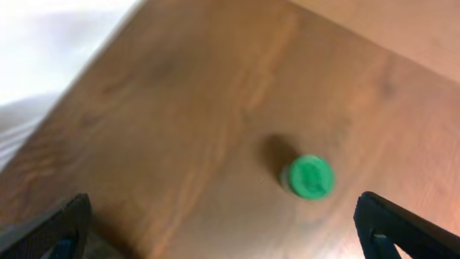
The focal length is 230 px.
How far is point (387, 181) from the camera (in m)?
0.426
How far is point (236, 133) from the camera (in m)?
0.455
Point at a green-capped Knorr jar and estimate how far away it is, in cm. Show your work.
Pixel: (307, 175)
Edges: (299, 196), (318, 158)
Span in the image = √((318 − 299)² + (196 − 158)²) = 42 px
True span ≈ 6.5 cm
Depth = focal length × true span ÷ span in the image = 230 × 6.5 ÷ 42 = 35.6 cm
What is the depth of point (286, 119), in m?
0.457
